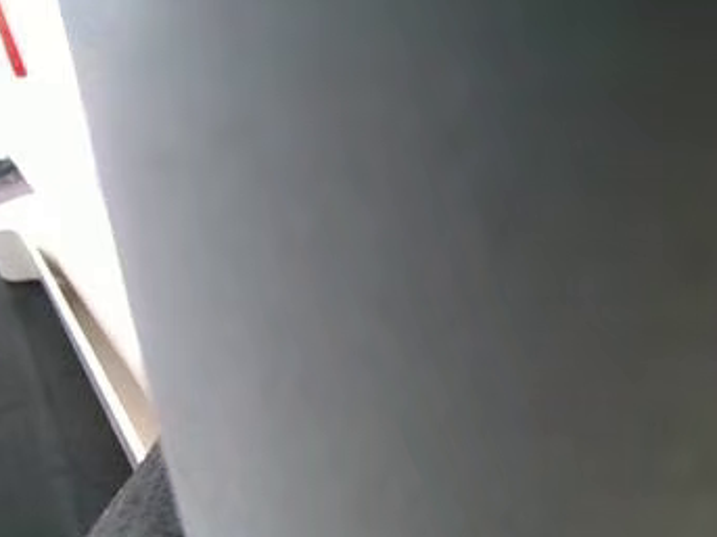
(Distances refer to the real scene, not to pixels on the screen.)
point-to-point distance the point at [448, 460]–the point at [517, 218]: 17mm
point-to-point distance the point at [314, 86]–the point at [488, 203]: 11mm
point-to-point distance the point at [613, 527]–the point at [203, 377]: 28mm
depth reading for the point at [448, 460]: 52mm
